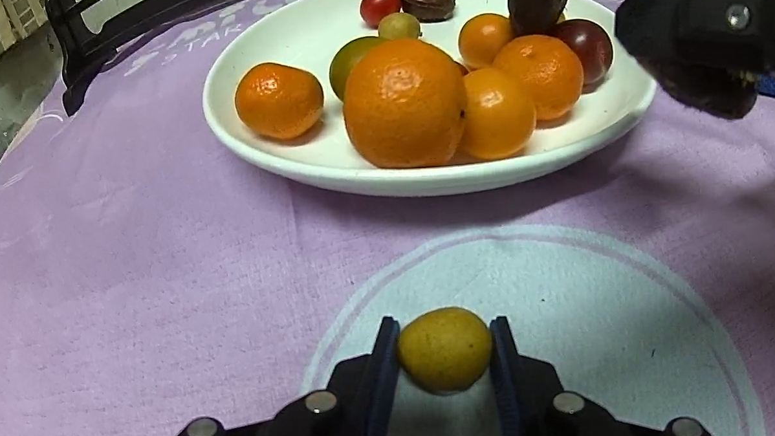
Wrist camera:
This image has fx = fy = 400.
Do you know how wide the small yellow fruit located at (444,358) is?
Maybe 2.7 cm.
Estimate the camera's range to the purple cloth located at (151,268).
The purple cloth located at (151,268) sits about 14.6 cm away.
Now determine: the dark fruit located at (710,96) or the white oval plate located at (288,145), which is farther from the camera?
The white oval plate is further away.
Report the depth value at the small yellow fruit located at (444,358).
That's 10.3 cm.
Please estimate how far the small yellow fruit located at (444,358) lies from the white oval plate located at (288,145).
12.3 cm or so.
